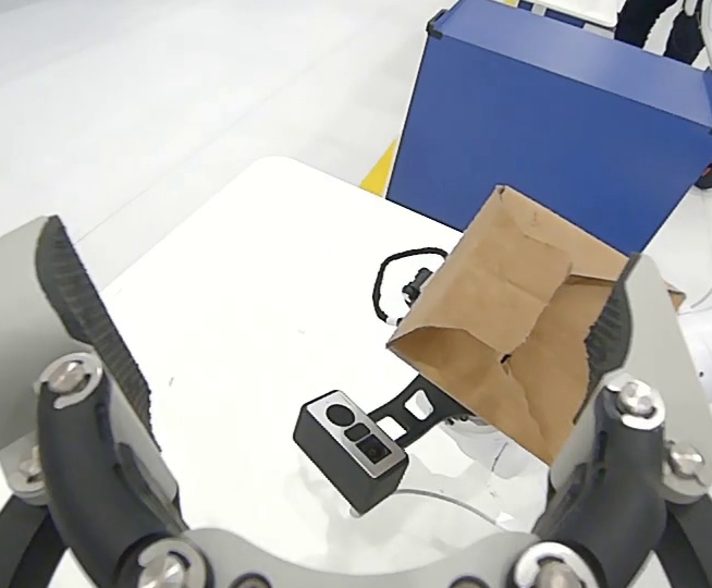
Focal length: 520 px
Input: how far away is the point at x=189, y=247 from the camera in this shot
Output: roughly 699 millimetres
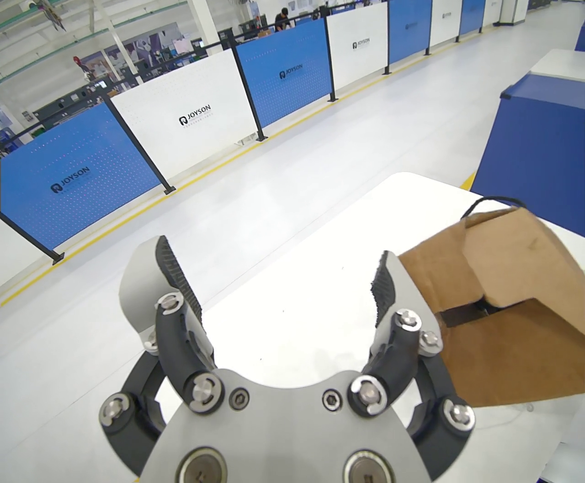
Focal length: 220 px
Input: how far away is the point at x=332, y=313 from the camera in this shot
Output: roughly 471 millimetres
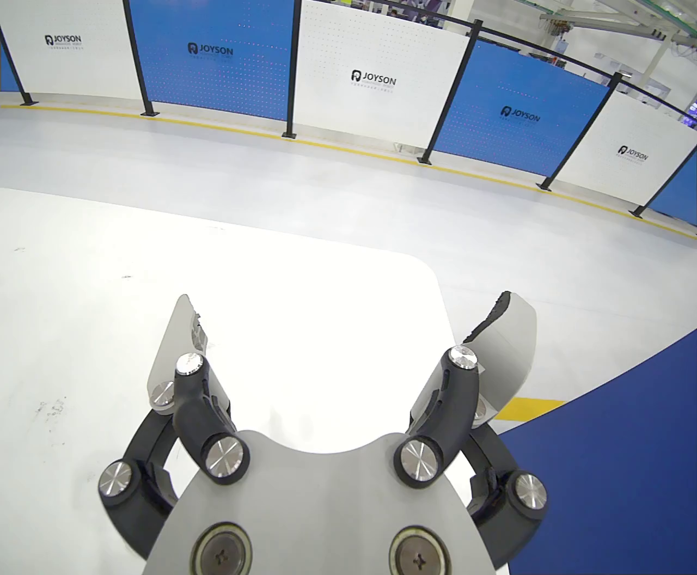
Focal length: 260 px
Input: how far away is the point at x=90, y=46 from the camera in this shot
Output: roughly 2082 millimetres
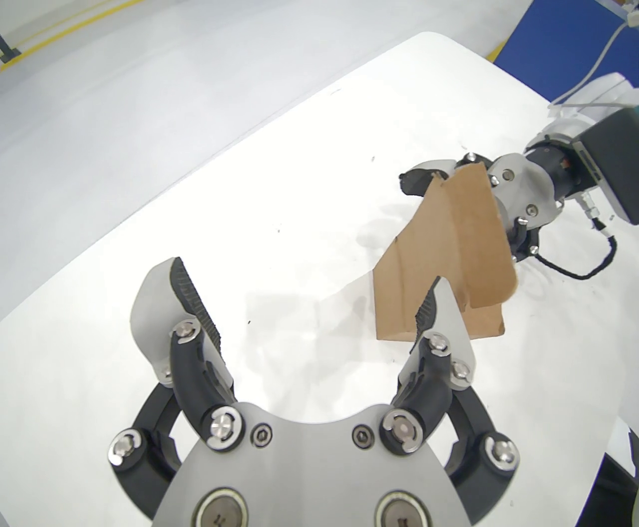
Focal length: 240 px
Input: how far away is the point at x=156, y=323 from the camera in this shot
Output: roughly 74 millimetres
